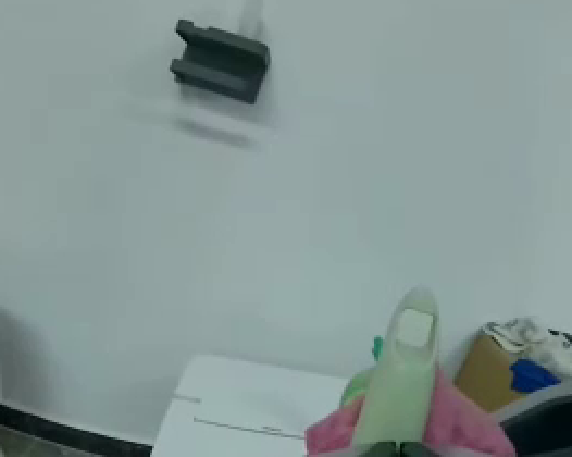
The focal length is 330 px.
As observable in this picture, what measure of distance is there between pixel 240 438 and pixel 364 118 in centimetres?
64.6

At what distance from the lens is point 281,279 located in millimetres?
744

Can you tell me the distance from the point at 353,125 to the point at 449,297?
480 millimetres

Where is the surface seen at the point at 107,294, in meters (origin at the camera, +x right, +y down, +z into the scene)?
(-0.416, 0.138, 0.759)

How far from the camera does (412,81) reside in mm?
651

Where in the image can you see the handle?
(409,357)

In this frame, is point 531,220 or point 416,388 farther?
point 531,220

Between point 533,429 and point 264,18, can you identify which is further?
point 264,18

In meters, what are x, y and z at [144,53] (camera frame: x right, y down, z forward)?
(-0.298, -0.351, 0.665)

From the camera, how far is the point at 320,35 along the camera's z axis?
0.645 meters

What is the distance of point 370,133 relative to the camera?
0.678m

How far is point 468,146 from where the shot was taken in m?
0.671

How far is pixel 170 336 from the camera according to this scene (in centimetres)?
77.5

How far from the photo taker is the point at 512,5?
1.969 ft

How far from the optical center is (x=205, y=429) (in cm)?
49.5

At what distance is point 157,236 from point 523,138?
2.858ft

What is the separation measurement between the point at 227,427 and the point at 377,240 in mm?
486

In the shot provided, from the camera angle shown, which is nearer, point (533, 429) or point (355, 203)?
point (533, 429)
